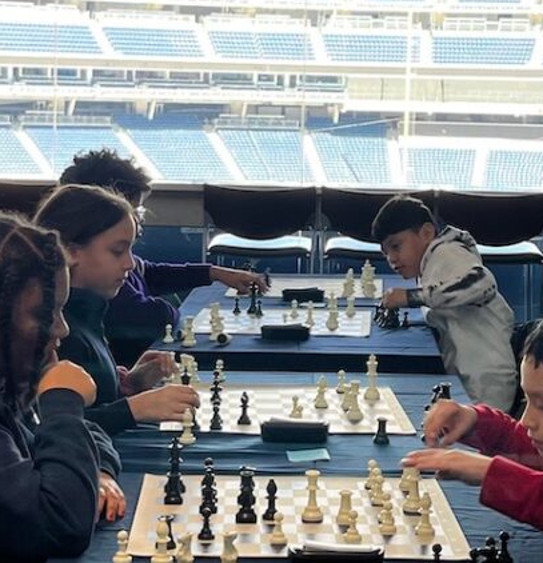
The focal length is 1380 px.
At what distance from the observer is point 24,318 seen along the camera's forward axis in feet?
6.77

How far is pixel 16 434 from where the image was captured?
2.09 m

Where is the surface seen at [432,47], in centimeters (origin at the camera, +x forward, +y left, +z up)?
(834, -97, 140)

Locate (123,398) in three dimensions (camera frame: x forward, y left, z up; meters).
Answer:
(3.04, 0.33, -0.26)

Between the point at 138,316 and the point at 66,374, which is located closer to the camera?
the point at 66,374

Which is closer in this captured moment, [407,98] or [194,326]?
[194,326]

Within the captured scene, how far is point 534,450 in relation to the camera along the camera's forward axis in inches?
105

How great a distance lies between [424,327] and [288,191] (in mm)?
2628

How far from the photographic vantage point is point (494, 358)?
168 inches

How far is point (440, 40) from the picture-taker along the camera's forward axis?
8.33 meters

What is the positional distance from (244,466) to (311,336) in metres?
1.63

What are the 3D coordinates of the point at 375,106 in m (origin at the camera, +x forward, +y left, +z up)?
(8.28, -0.62, 1.04)

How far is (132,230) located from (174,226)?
14.2ft

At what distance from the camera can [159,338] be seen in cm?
441

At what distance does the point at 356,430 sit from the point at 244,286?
82.1 inches

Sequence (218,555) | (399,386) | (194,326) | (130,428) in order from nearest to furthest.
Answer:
(218,555)
(130,428)
(399,386)
(194,326)

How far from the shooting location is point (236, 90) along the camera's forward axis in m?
8.35

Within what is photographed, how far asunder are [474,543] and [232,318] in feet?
8.08

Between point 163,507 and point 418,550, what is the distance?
0.46 m

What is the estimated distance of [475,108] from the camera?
327 inches

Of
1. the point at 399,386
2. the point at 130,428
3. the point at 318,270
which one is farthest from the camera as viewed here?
the point at 318,270

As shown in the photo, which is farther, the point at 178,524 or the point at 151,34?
the point at 151,34

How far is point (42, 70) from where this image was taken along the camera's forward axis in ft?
27.0
